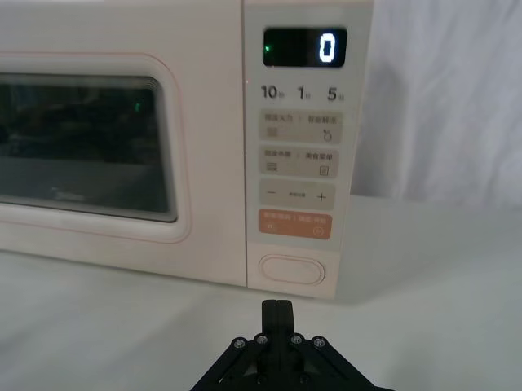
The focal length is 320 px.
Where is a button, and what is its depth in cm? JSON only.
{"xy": [292, 270], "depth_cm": 28.1}
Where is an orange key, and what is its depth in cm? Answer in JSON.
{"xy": [295, 224], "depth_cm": 26.0}
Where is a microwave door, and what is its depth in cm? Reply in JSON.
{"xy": [122, 147], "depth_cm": 26.9}
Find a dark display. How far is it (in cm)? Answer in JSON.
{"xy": [304, 47], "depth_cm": 20.3}
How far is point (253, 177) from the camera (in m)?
0.249
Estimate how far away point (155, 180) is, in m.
0.276
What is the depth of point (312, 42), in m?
0.201
